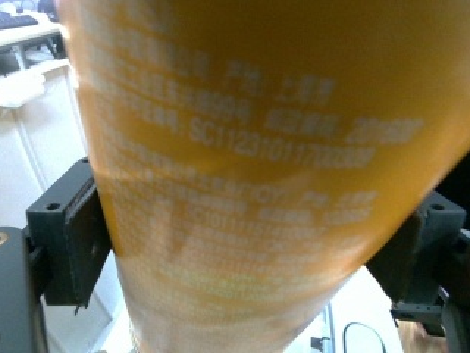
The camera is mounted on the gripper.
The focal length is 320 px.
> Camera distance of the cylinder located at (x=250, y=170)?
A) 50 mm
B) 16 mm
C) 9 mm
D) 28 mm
A) 50 mm
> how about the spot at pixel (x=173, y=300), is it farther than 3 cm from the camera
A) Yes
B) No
A) Yes
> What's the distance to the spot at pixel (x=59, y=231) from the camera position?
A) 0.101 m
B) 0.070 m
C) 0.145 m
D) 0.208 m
B) 0.070 m
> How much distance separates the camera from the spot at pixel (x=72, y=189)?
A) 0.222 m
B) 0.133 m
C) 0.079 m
C) 0.079 m
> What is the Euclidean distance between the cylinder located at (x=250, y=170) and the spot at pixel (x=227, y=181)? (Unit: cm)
0.5 cm
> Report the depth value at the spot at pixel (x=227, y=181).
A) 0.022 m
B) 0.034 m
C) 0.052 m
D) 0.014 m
C) 0.052 m
